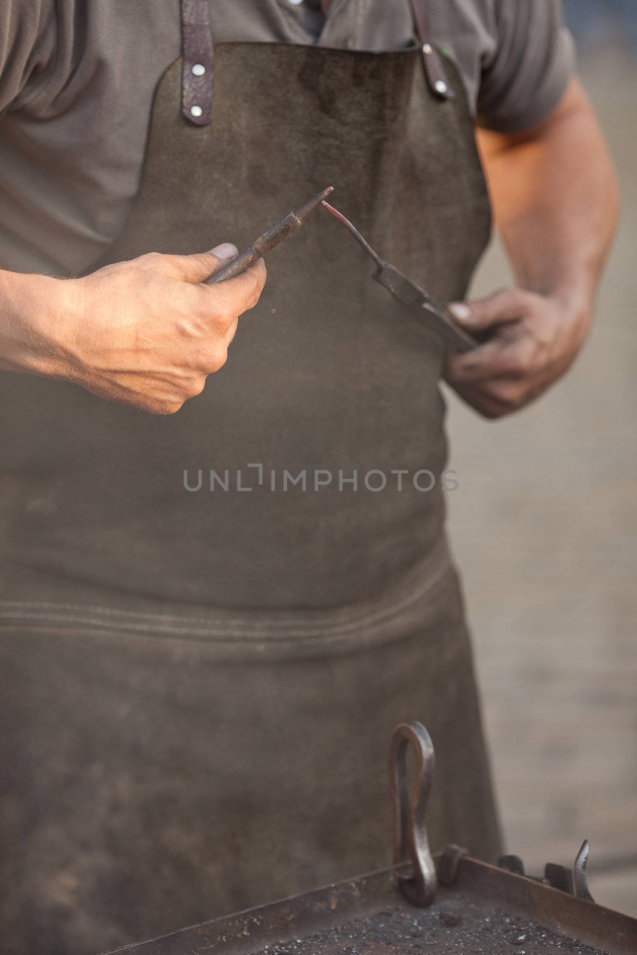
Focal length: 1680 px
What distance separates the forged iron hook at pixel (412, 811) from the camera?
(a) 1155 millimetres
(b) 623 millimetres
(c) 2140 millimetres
(a) 1155 millimetres
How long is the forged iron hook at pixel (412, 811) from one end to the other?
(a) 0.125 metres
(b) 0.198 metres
(a) 0.125 metres
